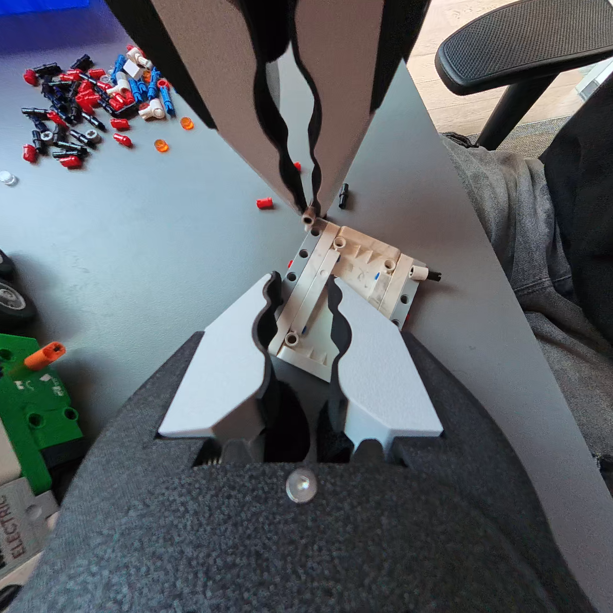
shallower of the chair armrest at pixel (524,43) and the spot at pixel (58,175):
spot at pixel (58,175)
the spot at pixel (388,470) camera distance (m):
0.052
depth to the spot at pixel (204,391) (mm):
73
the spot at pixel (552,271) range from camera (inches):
11.9
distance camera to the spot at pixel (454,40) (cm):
27.7
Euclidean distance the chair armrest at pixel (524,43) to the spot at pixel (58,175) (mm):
452
